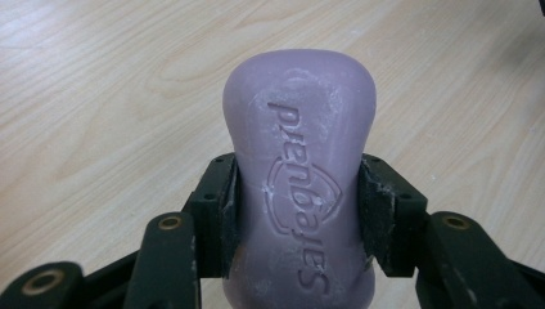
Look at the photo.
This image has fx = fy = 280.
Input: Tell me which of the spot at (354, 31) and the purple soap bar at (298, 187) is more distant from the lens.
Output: the spot at (354, 31)
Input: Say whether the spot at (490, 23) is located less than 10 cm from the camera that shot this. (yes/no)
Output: no
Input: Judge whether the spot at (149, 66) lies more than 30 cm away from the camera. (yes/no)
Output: no
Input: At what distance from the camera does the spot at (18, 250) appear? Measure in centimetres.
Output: 14.6 cm
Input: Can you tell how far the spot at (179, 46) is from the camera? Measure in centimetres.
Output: 20.3 cm
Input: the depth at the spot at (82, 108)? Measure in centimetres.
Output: 17.8 cm
